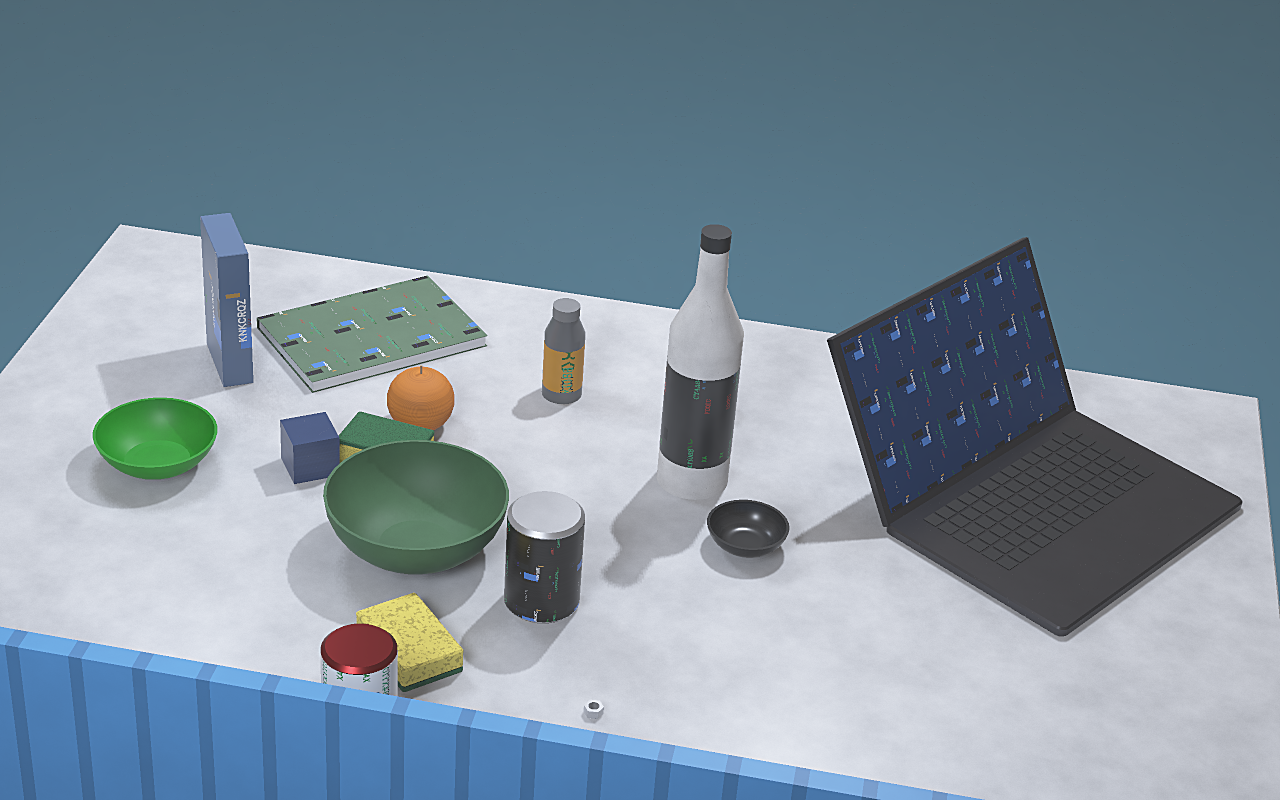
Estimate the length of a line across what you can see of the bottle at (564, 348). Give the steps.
Actual size ≈ 12.2 cm
Edge pixels: (561, 403), (567, 298)
Size in the image = √((567 - 561)² + (403 - 298)²) = 105 px
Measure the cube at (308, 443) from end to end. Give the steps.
Actual size ≈ 6.8 cm
Edge pixels: (304, 415), (315, 479)
Size in the image = √((315 - 304)² + (479 - 415)²) = 65 px
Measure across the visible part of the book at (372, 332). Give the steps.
Actual size ≈ 22.3 cm
Edge pixels: (281, 355), (462, 310)
Size in the image = √((462 - 281)² + (355 - 310)²) = 187 px
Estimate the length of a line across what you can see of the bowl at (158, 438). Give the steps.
Actual size ≈ 12.4 cm
Edge pixels: (94, 443), (216, 434)
Size in the image = √((216 - 94)² + (443 - 434)²) = 122 px
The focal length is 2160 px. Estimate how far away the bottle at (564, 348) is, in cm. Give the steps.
Depth = focal length × actual size / size in the image = 2160 × 12.2 / 105 = 251.0 cm
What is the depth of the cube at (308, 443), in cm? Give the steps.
Depth = focal length × actual size / size in the image = 2160 × 6.8 / 65 = 226.0 cm
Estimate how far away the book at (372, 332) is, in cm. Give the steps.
Depth = focal length × actual size / size in the image = 2160 × 22.3 / 187 = 257.6 cm
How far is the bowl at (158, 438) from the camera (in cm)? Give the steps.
Depth = focal length × actual size / size in the image = 2160 × 12.4 / 122 = 219.5 cm
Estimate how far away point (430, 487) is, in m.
2.218
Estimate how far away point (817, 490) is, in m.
2.298
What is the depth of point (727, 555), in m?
2.193
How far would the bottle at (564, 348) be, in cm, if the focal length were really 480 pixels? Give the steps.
Depth = focal length × actual size / size in the image = 480 × 12.2 / 105 = 55.8 cm
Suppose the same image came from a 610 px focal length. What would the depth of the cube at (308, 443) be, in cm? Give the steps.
Depth = focal length × actual size / size in the image = 610 × 6.8 / 65 = 63.8 cm
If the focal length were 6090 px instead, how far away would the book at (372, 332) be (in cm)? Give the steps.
Depth = focal length × actual size / size in the image = 6090 × 22.3 / 187 = 726.2 cm
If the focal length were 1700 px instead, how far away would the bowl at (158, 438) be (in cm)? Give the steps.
Depth = focal length × actual size / size in the image = 1700 × 12.4 / 122 = 172.8 cm
